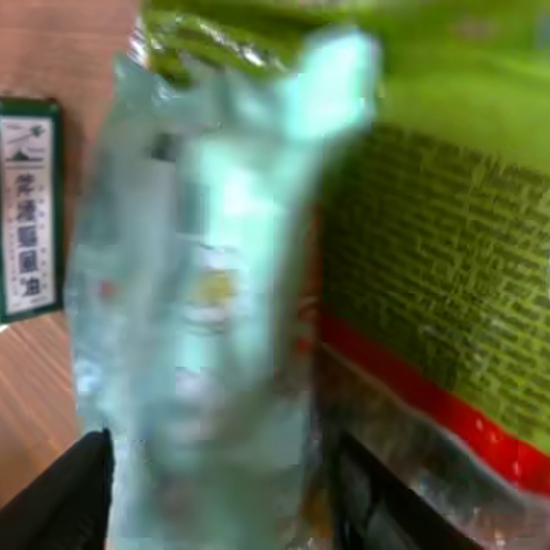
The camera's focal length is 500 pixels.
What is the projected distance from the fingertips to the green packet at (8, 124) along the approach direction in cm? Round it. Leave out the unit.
13
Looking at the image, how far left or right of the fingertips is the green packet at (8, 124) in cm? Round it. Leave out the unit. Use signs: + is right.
-8
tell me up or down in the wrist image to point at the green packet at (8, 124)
up
